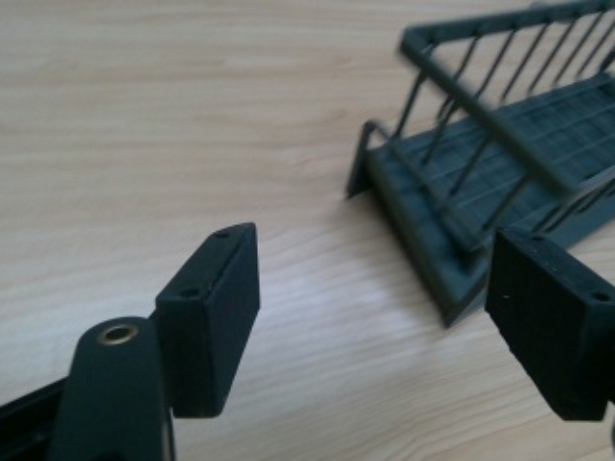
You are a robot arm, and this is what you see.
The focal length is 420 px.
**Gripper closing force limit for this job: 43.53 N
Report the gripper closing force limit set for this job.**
43.53 N

**Compute the norm of the vector from point [394, 25] to the basket at pixel [542, 164]. Give it in mm. Number only.**
286

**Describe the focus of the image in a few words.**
Soft and somewhat blurry

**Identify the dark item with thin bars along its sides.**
It appears to be a dish rack or an open wire-style basket.

**Distance of the basket at pixel [542, 164] from the lens, in mm? Number only.**
148

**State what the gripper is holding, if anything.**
Nothing, it's empty

